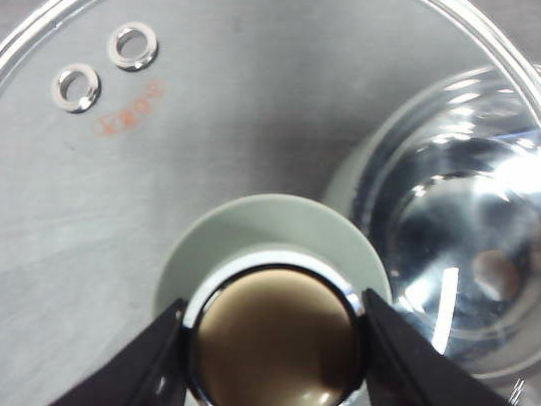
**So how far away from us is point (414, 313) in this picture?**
36.9cm

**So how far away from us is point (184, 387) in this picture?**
9.7cm

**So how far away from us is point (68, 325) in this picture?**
40.7cm

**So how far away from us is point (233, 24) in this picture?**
44.5cm

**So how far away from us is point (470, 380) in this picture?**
6.9cm

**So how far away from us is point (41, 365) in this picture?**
40.2cm

